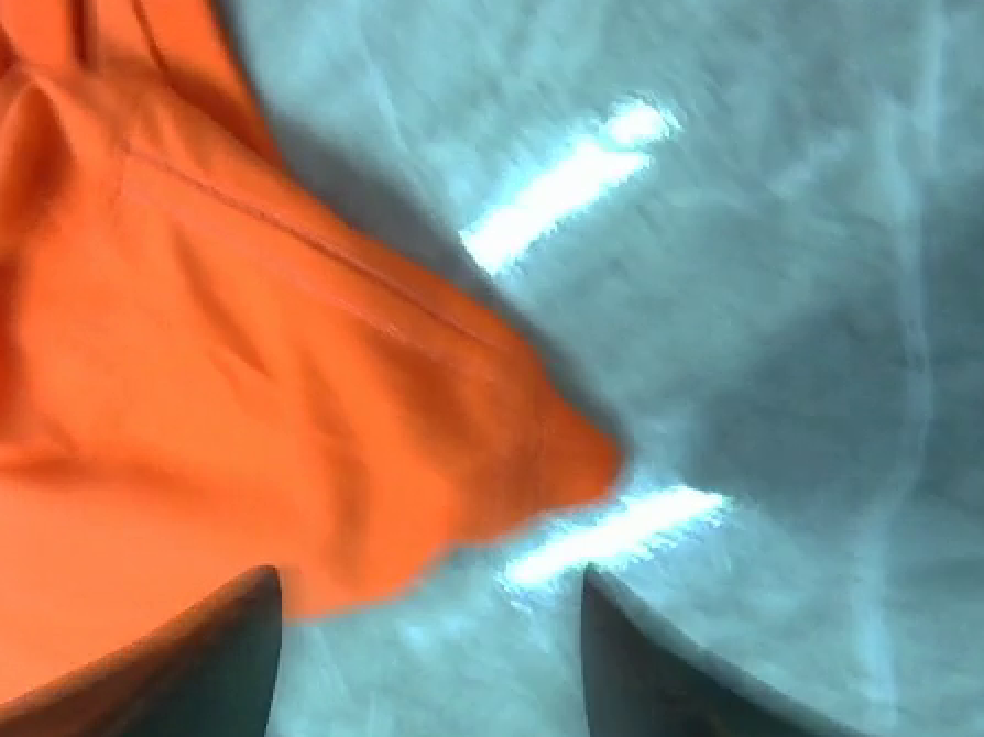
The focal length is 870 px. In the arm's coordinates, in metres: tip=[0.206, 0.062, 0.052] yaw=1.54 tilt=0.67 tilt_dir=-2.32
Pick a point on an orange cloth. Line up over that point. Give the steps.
Orange cloth: at (71, 370)
Where the gripper would land: (506, 521)
Gap right in the picture ≈ -0.131 m
Gap up in the picture ≈ 0.009 m
Picture right, in the arm's axes = (cos(yaw), sin(yaw)) = (cos(1.54), sin(1.54)) = (0.031, 1.000)
Picture up, in the arm's axes = (-sin(yaw), cos(yaw)) = (-1.000, 0.031)
Move = gap right × picture right + gap up × picture up = -0.131 × (0.031, 1.000) + 0.009 × (-1.000, 0.031) = (-0.013, -0.131) m
New position = tip + move = (0.206, 0.062) + (-0.013, -0.131) = (0.193, -0.069) m
Length of the move = √((-0.013)² + (-0.131)²) = 0.132 m
Lined up before moving (within 0.02 m)? 0.132 ≥ 0.02, so no
